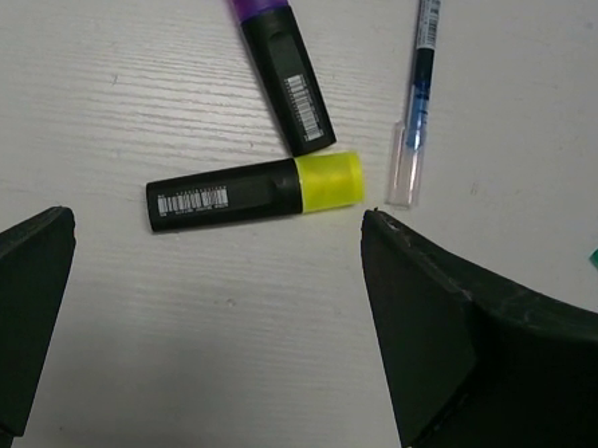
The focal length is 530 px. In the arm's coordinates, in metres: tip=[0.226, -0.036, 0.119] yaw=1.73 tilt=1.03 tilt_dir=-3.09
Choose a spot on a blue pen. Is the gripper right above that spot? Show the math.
Blue pen: pixel (409, 136)
Spot straight below the gripper: (189, 224)
Gap right in the picture ≈ 0.113 m
Gap up in the picture ≈ 0.046 m
Picture right, in the arm's axes = (cos(yaw), sin(yaw)) = (cos(1.73), sin(1.73)) = (-0.159, 0.987)
Picture up, in the arm's axes = (-sin(yaw), cos(yaw)) = (-0.987, -0.159)
Move = gap right × picture right + gap up × picture up = 0.113 × (-0.159, 0.987) + 0.046 × (-0.987, -0.159) = (-0.063, 0.104) m
Goal = tip + move = (0.226, -0.036) + (-0.063, 0.104) = (0.163, 0.068) m
Length of the move = √((-0.063)² + 0.104²) = 0.122 m
Lined up (within 0.02 m)? 0.122 ≥ 0.02, so no
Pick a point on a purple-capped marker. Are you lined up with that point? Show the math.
Purple-capped marker: pixel (268, 27)
Spot straight below the gripper: (189, 224)
Gap right in the picture ≈ 0.037 m
Gap up in the picture ≈ 0.095 m
Picture right, in the arm's axes = (cos(yaw), sin(yaw)) = (cos(1.73), sin(1.73)) = (-0.159, 0.987)
Picture up, in the arm's axes = (-sin(yaw), cos(yaw)) = (-0.987, -0.159)
Move = gap right × picture right + gap up × picture up = 0.037 × (-0.159, 0.987) + 0.095 × (-0.987, -0.159) = (-0.100, 0.021) m
Goal = tip + move = (0.226, -0.036) + (-0.100, 0.021) = (0.126, -0.015) m
Length of the move = √((-0.100)² + 0.021²) = 0.102 m
Lined up (within 0.02 m)? 0.102 ≥ 0.02, so no
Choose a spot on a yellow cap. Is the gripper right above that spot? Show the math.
Yellow cap: pixel (331, 179)
Spot straight below the gripper: (189, 224)
Gap right in the picture ≈ 0.067 m
Gap up in the picture ≈ 0.022 m
Picture right, in the arm's axes = (cos(yaw), sin(yaw)) = (cos(1.73), sin(1.73)) = (-0.159, 0.987)
Picture up, in the arm's axes = (-sin(yaw), cos(yaw)) = (-0.987, -0.159)
Move = gap right × picture right + gap up × picture up = 0.067 × (-0.159, 0.987) + 0.022 × (-0.987, -0.159) = (-0.032, 0.063) m
Goal = tip + move = (0.226, -0.036) + (-0.032, 0.063) = (0.194, 0.027) m
Length of the move = √((-0.032)² + 0.063²) = 0.071 m
Lined up (within 0.02 m)? 0.071 ≥ 0.02, so no
